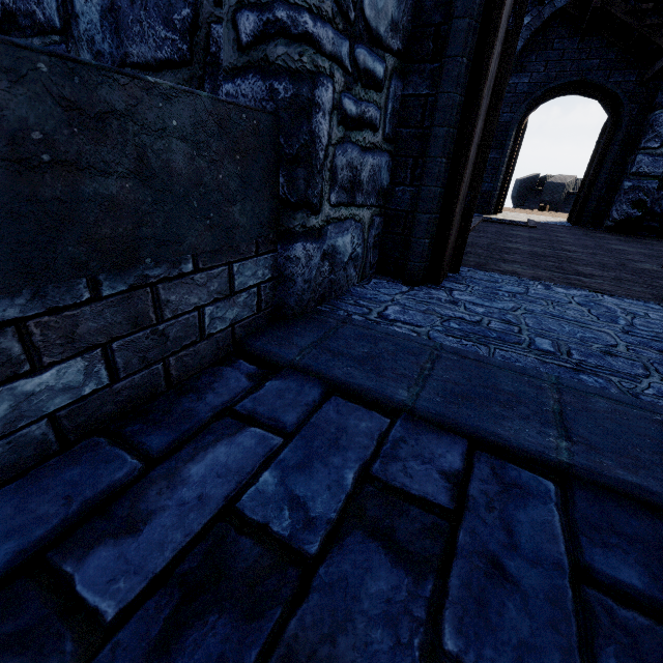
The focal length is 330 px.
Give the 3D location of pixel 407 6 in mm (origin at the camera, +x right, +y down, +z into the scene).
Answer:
(472, -2015, 2057)

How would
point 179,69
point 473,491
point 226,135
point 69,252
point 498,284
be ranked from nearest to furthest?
1. point 69,252
2. point 473,491
3. point 226,135
4. point 179,69
5. point 498,284

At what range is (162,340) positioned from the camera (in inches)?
49.5

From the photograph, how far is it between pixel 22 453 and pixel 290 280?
127 cm

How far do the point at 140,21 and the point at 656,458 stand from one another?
3.16 meters

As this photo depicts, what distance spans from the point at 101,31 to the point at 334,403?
8.58 ft

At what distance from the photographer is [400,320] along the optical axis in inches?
80.0

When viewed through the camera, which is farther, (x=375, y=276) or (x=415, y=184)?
(x=375, y=276)

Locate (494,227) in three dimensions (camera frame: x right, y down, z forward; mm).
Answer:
(3132, -1998, 6363)

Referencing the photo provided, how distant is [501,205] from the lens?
29.2 feet

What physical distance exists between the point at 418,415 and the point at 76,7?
10.1 feet

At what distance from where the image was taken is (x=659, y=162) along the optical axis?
6.45 m

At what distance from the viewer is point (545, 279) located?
3193 mm

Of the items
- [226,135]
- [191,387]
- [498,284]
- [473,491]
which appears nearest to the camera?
[473,491]

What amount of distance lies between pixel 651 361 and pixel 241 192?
2.30 meters

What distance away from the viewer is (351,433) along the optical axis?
3.94 feet

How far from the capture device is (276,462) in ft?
3.45

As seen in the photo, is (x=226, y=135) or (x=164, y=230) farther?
(x=226, y=135)

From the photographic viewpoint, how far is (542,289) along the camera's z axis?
292 cm

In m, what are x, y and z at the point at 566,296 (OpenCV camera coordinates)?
(1.97, -0.29, 2.78)

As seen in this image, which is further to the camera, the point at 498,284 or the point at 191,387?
the point at 498,284

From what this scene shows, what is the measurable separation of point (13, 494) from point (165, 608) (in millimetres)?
544

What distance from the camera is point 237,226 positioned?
4.70 feet
